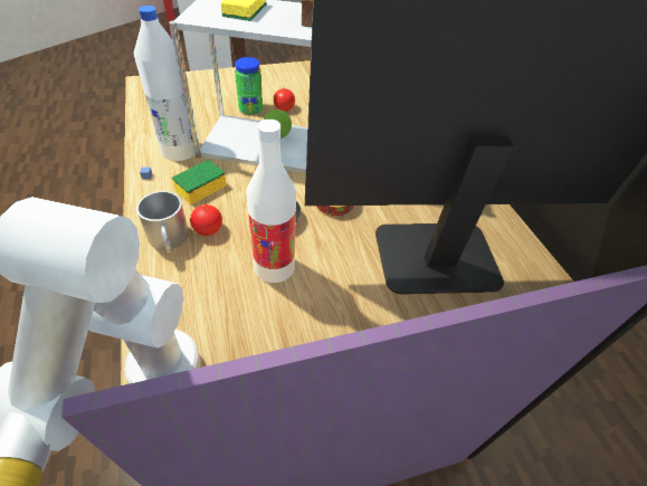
Between the mug seen at x=165, y=227 and the point at x=312, y=97, the one closer to the camera is the point at x=312, y=97.
From the lens, the bottle seen at x=272, y=209 is about 61.9 centimetres away.
Ranking the point at x=410, y=339 and the point at x=259, y=107 by depth, the farther comes out as the point at x=259, y=107.
The distance between the lens and the sponge seen at x=199, y=181 is 86.8 centimetres.
The camera depth at the jar seen at x=248, y=85 is 105.0 centimetres.
Relative to the camera, the point at x=298, y=83 sits at a depth of 124.3 centimetres.
Along the viewing axis, the point at x=327, y=306 lies beyond the point at x=29, y=391 by 31.6 centimetres.
